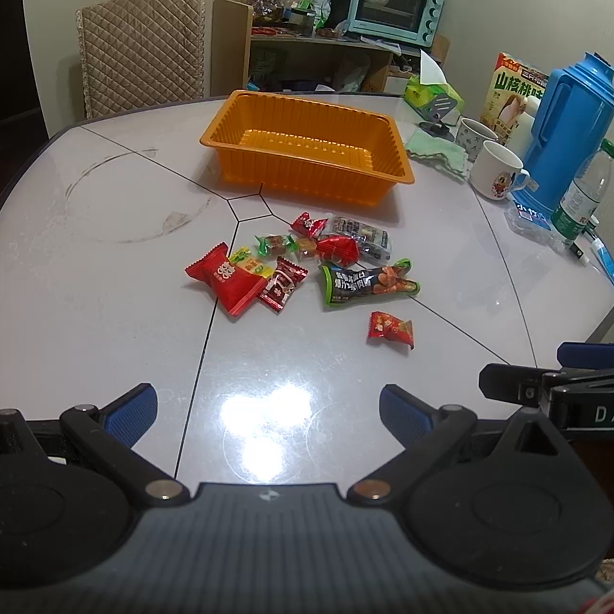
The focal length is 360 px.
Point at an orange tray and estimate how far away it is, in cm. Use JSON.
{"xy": [276, 140], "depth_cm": 55.1}
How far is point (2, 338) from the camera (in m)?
0.295
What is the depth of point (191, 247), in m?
0.389
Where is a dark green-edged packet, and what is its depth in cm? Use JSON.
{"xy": [345, 284], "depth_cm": 35.2}
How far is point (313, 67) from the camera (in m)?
1.391
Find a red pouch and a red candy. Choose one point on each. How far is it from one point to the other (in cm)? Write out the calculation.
Red pouch: pixel (236, 286), depth ~ 33.6 cm
Red candy: pixel (339, 249), depth ~ 35.3 cm
Difference in the image plane ~ 10.9 cm
Depth difference = 35.3 - 33.6 = 1.7 cm
Distance = sqrt(difference in the image plane**2 + depth difference**2) = sqrt(10.9**2 + 1.7**2) = 11.0 cm
